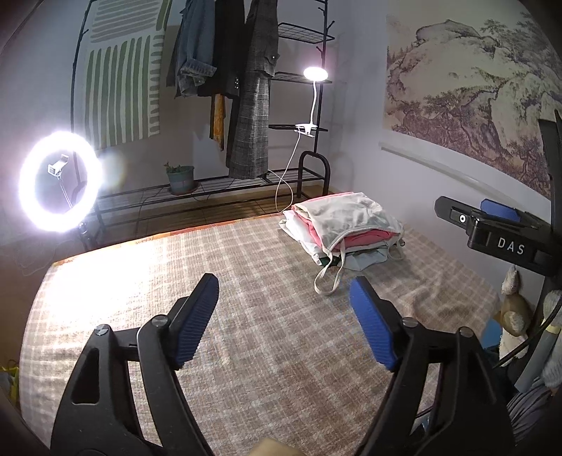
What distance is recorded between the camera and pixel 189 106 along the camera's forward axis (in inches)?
46.64

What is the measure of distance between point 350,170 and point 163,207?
1.399m

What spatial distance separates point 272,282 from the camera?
0.422 metres

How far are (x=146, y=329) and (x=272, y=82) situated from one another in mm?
1643

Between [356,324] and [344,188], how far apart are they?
1.492 meters

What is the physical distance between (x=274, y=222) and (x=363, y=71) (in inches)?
53.17

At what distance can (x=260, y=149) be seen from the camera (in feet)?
3.276

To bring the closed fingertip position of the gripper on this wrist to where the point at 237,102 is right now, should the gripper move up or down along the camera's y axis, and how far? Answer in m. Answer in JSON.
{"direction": "up", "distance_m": 0.567}

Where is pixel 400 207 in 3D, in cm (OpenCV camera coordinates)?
(74.9, -9.4, 121.3)

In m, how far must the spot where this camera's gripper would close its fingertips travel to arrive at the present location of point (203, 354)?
0.242

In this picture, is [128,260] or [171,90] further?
[171,90]

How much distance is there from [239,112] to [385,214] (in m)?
0.728

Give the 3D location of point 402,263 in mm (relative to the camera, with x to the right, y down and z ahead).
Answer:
(308, 107, 487)

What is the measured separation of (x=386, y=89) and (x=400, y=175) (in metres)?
0.561

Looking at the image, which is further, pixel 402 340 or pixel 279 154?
pixel 279 154

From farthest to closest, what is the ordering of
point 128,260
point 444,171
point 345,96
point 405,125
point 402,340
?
point 345,96
point 405,125
point 444,171
point 128,260
point 402,340

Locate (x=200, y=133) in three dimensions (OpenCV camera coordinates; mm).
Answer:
(-561, -611, 1311)

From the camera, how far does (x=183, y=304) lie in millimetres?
86

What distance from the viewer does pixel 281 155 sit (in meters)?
1.690

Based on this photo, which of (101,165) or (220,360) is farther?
(101,165)

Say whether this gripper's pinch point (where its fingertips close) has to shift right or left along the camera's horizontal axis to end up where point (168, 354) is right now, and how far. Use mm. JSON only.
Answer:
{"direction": "left", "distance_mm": 40}

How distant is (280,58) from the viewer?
4.106ft

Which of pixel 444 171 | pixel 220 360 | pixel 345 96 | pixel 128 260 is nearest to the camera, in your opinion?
pixel 220 360

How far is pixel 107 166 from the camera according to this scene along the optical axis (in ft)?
3.506

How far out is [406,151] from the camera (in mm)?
1076

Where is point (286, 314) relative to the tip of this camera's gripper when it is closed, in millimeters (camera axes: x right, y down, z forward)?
(7, 126, 221)

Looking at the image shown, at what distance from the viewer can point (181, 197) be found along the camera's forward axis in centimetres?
101.5
